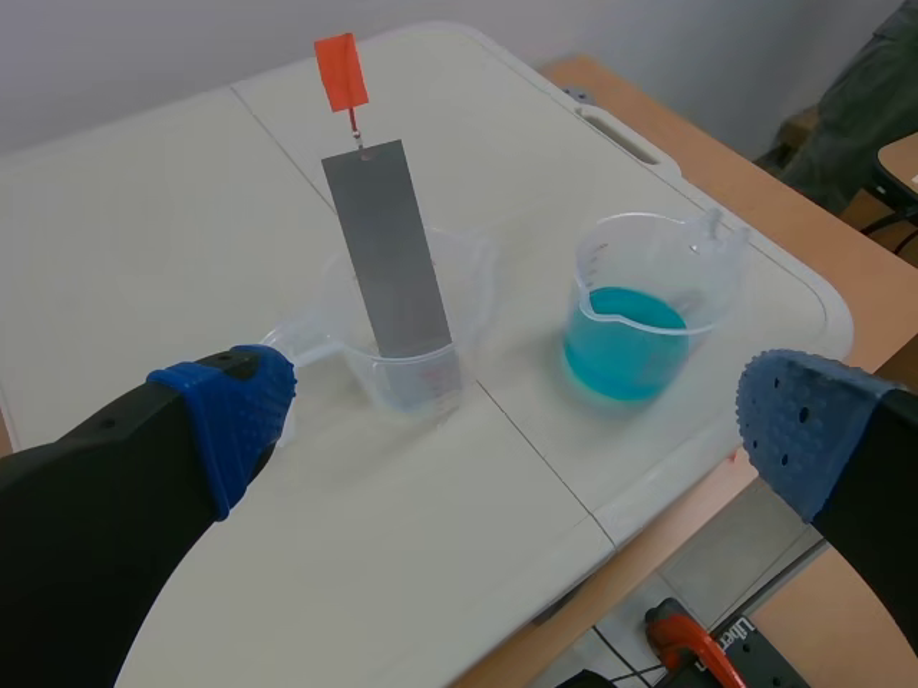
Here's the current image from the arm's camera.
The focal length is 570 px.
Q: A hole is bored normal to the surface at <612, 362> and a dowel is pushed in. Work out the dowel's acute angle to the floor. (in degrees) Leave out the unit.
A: 3
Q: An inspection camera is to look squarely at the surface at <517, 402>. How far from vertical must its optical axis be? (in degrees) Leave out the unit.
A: 0
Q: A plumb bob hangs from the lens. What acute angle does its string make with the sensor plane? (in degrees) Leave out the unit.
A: 48
